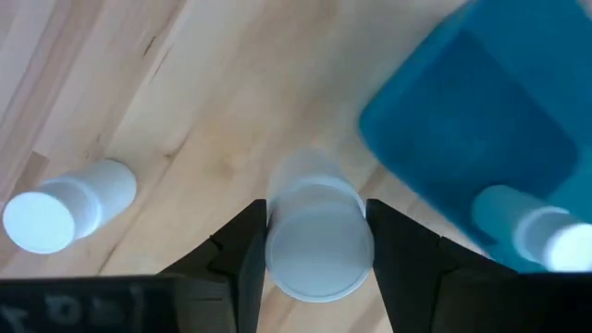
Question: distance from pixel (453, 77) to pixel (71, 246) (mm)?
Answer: Approximately 318 mm.

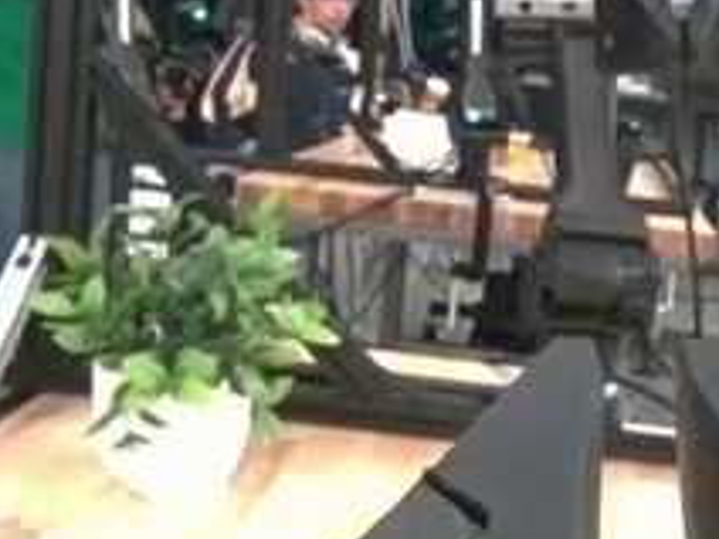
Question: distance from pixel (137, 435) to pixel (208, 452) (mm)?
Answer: Approximately 39 mm.

